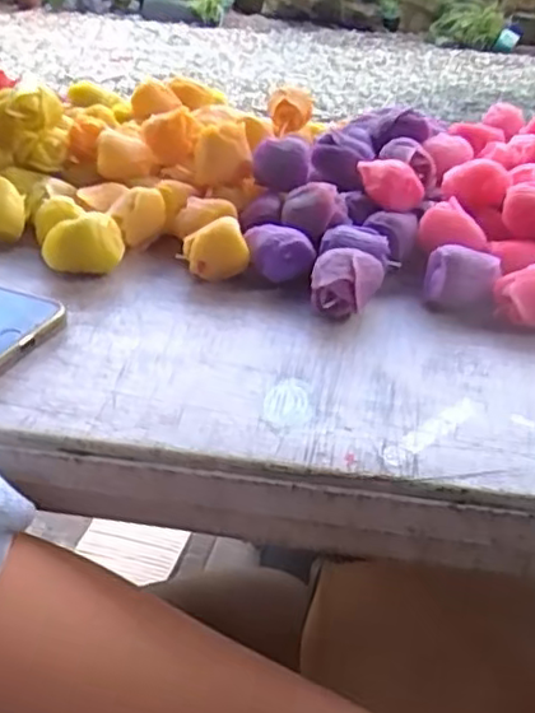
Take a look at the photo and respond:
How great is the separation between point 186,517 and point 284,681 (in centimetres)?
8.6

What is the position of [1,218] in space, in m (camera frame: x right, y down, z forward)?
(-0.177, -0.092, 0.523)

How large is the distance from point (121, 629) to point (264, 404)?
0.121m

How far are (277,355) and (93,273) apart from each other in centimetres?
14.3

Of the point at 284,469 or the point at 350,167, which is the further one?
the point at 350,167

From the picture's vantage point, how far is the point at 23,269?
499 mm

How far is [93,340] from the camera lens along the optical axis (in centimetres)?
42.8

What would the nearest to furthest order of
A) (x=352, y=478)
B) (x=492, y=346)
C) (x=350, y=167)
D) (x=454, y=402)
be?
(x=352, y=478) < (x=454, y=402) < (x=492, y=346) < (x=350, y=167)

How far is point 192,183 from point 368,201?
12.7 centimetres

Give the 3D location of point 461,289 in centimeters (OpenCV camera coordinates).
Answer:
(11.5, -4.0, 45.1)

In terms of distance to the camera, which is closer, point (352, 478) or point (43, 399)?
point (352, 478)

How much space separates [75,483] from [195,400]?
2.68 inches

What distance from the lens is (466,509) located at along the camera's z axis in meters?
0.333

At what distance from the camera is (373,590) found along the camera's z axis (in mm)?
370

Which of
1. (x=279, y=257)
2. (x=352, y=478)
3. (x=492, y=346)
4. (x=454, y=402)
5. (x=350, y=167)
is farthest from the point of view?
(x=350, y=167)

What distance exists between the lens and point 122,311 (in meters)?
0.455

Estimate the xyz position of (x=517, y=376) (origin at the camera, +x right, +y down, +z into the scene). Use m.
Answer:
(0.132, 0.010, 0.402)

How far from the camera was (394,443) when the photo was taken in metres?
0.355

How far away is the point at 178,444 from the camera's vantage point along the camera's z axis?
356mm

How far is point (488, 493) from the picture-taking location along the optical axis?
33.0 cm

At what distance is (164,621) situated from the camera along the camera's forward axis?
13.90 inches

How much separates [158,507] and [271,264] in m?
0.176

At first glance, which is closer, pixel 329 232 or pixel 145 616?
pixel 145 616
